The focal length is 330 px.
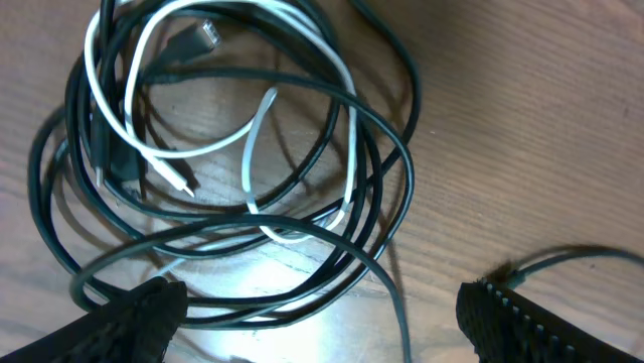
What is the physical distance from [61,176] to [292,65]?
12.9 centimetres

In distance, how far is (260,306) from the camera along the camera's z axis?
18.6 cm

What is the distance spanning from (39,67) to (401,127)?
179mm

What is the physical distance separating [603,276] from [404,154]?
6.59 inches

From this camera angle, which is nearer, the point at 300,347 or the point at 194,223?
the point at 194,223

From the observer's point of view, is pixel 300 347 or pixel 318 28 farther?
pixel 300 347

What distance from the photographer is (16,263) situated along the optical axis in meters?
0.170

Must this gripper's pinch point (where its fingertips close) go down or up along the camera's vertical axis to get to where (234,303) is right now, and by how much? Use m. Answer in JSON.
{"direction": "down", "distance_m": 0.035}

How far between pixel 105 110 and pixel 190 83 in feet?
0.130

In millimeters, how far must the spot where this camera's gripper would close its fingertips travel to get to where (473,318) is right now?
48

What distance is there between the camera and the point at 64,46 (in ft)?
0.495

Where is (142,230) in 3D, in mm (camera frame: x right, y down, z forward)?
(-97, 26, 173)

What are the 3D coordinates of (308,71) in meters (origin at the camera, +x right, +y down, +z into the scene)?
(-0.008, -0.055, 0.164)

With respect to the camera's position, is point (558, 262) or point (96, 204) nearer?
point (96, 204)

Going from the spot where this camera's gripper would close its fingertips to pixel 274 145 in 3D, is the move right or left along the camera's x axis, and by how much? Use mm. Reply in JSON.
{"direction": "left", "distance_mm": 25}

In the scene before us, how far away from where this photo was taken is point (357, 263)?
0.628 ft

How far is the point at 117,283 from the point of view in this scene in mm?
178

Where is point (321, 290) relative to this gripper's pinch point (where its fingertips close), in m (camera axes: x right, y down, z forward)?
(-0.001, 0.030, 0.097)

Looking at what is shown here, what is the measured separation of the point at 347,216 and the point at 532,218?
4.50 inches

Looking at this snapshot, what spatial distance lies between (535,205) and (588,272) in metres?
0.064

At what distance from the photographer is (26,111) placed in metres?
0.155

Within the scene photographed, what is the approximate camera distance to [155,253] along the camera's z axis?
177 millimetres

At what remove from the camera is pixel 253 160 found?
0.563ft

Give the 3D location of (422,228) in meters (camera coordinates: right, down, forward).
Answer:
(0.057, 0.027, 0.190)

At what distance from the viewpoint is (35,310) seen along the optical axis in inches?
6.94
